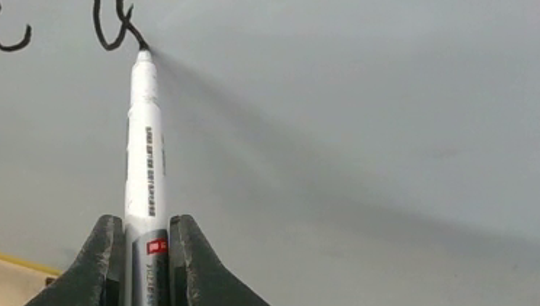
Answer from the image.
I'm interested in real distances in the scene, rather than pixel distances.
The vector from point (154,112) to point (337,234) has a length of 10.0 cm.
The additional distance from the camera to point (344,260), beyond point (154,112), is 8.5 cm.
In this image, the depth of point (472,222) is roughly 21.7 cm.
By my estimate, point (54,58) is 21.5 cm from the camera.
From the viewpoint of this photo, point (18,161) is 27.2 cm away.
